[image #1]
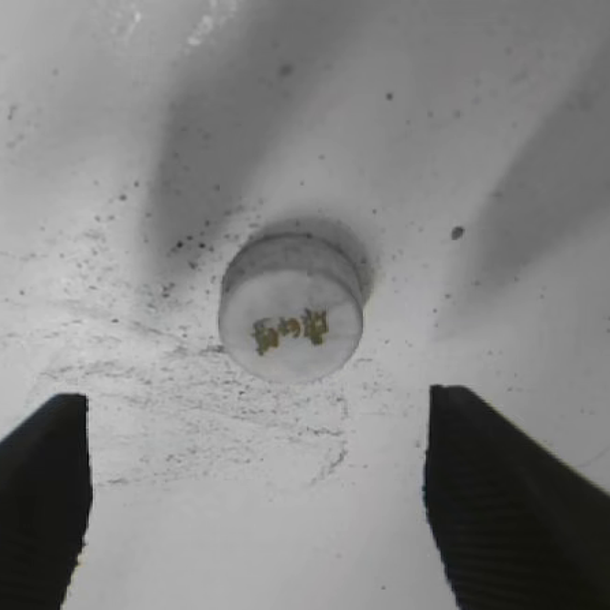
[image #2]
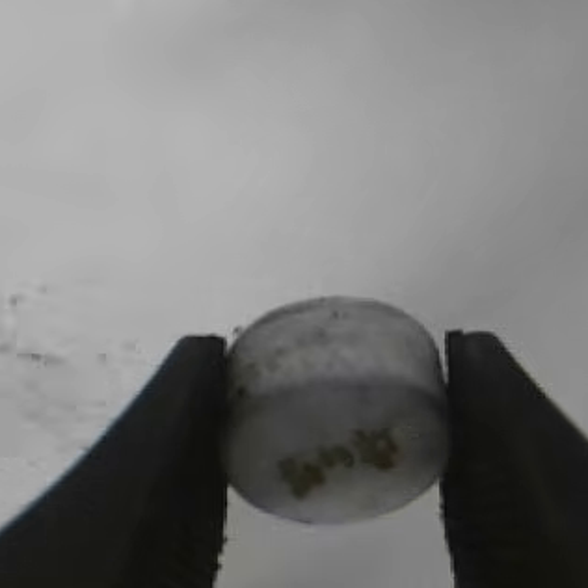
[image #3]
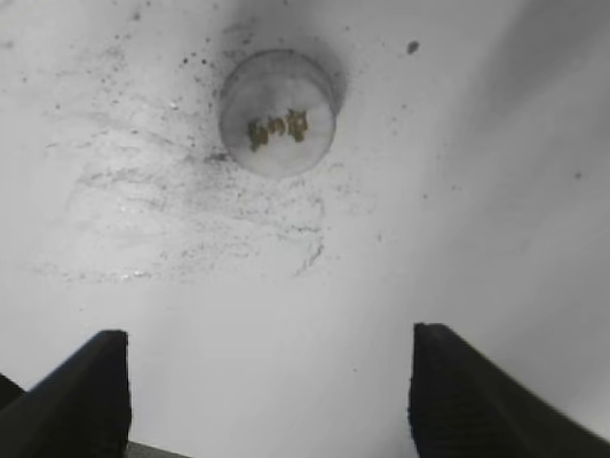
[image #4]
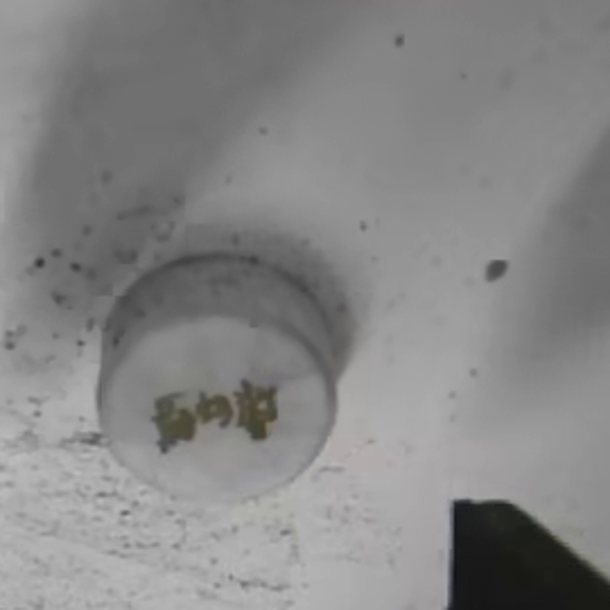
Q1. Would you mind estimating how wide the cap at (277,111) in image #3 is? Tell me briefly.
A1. About 2.8cm.

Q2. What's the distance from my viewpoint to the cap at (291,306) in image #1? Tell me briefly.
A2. Its depth is about 12.7cm.

